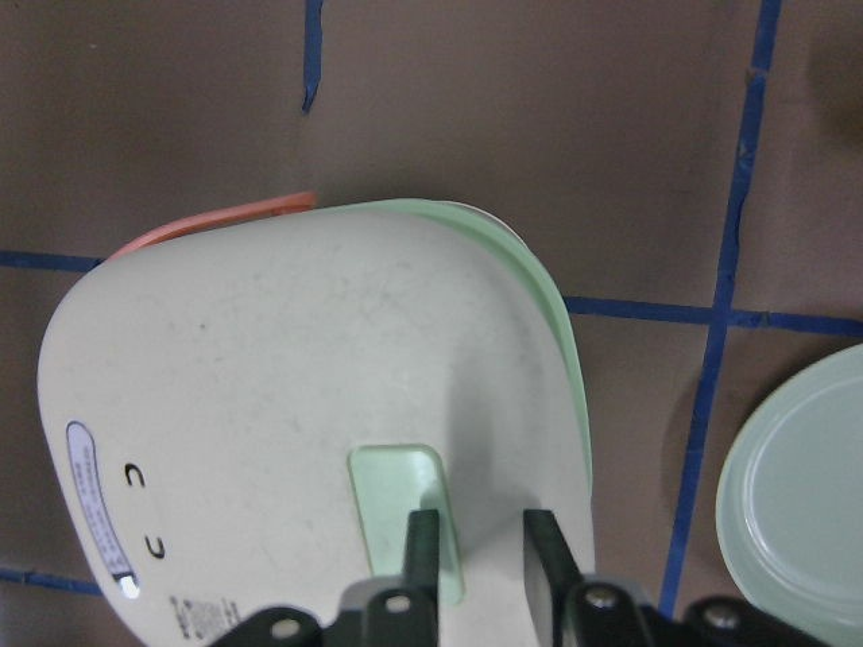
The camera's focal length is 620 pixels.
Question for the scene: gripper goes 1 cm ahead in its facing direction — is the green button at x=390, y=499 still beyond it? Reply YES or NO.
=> YES.
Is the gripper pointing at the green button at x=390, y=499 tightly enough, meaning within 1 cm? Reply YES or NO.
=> NO.
